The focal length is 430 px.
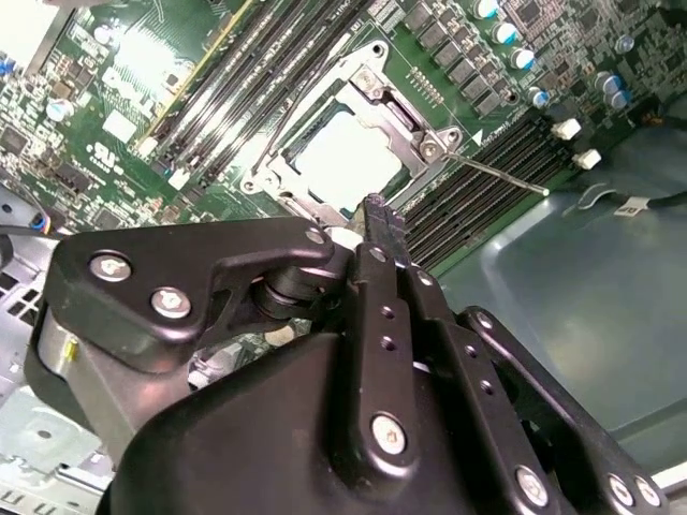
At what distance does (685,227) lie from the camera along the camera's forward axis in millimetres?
166

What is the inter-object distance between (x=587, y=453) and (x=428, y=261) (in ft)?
0.562

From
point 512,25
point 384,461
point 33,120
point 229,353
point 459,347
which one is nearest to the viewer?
point 384,461

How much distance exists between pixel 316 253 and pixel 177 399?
0.050 m

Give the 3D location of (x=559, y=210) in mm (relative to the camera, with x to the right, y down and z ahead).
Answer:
(117, -24, 227)

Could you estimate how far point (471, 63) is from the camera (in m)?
0.191

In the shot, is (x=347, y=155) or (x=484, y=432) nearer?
(x=484, y=432)

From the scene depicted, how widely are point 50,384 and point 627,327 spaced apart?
0.180 meters

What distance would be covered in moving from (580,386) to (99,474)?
0.821 feet

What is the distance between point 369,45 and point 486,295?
136 mm

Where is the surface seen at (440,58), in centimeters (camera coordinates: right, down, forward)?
(4.4, -8.8, 18.9)

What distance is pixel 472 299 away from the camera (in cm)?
22.8

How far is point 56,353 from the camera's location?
72 mm

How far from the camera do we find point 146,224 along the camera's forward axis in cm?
24.4

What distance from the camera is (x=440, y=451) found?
72mm

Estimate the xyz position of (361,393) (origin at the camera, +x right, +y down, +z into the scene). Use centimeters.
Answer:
(0.3, 2.2, 6.6)

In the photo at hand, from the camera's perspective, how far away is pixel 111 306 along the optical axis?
6.4 centimetres

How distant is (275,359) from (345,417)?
1.8 cm

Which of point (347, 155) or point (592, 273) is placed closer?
point (592, 273)

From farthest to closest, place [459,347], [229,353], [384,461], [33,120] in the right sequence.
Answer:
[229,353] → [33,120] → [459,347] → [384,461]

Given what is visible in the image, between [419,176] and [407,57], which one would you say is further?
[419,176]

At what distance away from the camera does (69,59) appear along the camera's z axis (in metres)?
0.196

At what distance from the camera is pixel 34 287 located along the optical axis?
0.273 meters
